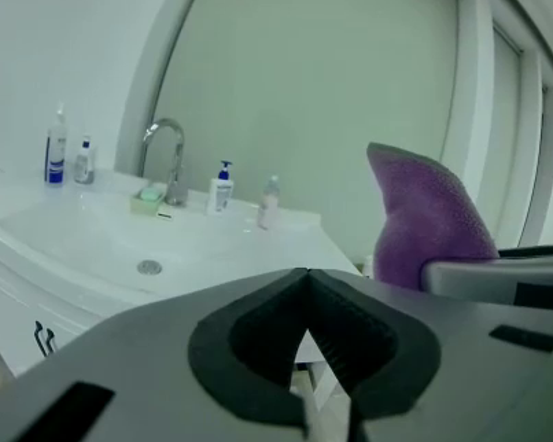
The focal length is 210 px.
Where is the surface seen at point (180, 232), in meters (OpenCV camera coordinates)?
(-0.276, 0.041, 0.592)

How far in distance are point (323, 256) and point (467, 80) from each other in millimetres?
1301

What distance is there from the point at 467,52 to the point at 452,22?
0.856 feet

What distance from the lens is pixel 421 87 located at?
78.5 cm

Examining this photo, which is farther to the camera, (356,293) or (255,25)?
(255,25)

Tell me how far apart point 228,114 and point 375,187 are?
2.531 ft

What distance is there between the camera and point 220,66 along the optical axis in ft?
2.22

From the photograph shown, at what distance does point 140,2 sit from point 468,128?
163.1cm

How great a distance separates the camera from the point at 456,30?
651 millimetres

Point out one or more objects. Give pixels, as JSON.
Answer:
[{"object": "cloth", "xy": [427, 217]}]

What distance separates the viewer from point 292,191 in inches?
35.52

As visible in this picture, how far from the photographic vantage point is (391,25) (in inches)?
25.38

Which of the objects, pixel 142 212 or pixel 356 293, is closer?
pixel 356 293

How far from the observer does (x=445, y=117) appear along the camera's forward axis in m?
0.86

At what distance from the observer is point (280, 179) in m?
0.88

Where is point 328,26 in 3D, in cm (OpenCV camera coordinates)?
(21.5, -85.5, 64.2)

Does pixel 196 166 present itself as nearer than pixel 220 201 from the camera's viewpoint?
No

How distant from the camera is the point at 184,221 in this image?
59.6cm
